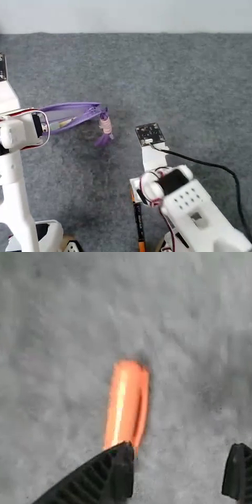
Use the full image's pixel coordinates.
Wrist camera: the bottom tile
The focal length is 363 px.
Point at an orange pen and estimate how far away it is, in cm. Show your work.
Position in the image: (126, 404)
Edge pixels: (107, 403), (148, 409)
Size in pixels = √((148 - 107)² + (409 - 403)²) = 41 px
True size ≈ 1.8 cm
Depth = focal length · true size / size in pixels = 363 · 1.8 / 41 = 15.9 cm
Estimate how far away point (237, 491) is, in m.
0.109
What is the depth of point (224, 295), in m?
0.153
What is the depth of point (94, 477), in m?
0.111
